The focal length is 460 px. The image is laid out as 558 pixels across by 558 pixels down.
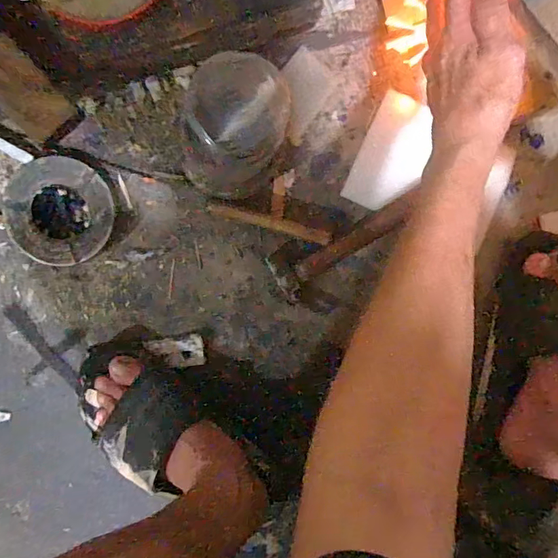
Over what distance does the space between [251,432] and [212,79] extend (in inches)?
14.74

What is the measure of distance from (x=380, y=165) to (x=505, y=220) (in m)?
0.16

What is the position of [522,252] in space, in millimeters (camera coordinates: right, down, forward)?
(274, -30, 529)

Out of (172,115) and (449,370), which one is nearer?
(449,370)

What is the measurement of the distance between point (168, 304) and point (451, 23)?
37.2 centimetres

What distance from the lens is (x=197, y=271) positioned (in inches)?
20.23

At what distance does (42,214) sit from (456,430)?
0.42 metres

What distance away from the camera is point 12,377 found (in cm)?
50.2

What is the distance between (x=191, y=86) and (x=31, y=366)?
35.1cm

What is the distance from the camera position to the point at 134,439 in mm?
472

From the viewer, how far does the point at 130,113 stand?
47.9 centimetres

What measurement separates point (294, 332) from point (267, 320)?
0.113ft

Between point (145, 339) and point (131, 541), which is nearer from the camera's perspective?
point (131, 541)

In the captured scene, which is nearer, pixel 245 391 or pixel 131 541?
pixel 131 541

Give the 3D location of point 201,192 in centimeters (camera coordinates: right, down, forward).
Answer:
(-8.5, -9.6, 50.4)

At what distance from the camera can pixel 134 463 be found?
1.543ft

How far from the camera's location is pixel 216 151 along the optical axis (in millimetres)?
500

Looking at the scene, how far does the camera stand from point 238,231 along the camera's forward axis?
512mm

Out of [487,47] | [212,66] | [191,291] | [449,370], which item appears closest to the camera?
[449,370]

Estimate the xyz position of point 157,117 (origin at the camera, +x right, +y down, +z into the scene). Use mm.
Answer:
(-130, -172, 485)

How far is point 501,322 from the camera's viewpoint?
526mm

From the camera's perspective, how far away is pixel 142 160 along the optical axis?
0.49 metres

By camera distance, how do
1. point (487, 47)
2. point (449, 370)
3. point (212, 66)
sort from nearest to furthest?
point (449, 370) → point (487, 47) → point (212, 66)
